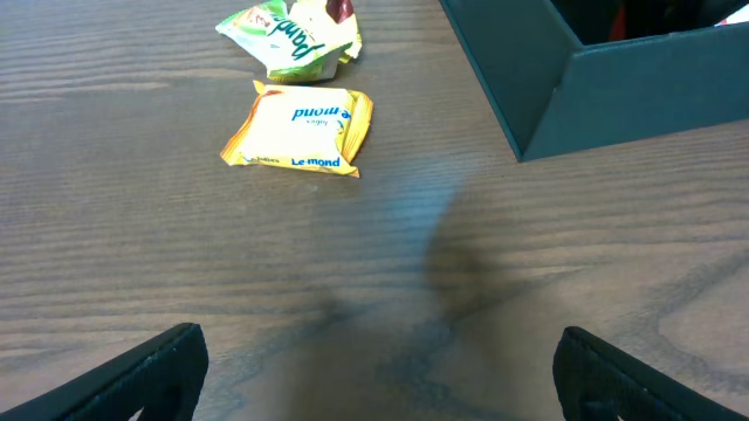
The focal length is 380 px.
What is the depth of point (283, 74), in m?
0.236
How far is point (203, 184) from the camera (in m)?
0.230
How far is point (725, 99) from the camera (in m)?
0.216
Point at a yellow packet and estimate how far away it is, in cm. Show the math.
Location: (302, 130)
Edges: (244, 122), (364, 134)
Span in the image = √((364 − 244)² + (134 − 122)²) = 121 px
Actual span ≈ 7.1 cm
Depth = focal length × actual span / span in the image = 380 × 7.1 / 121 = 22.3 cm
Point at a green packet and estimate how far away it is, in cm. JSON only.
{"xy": [297, 48], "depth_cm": 23.7}
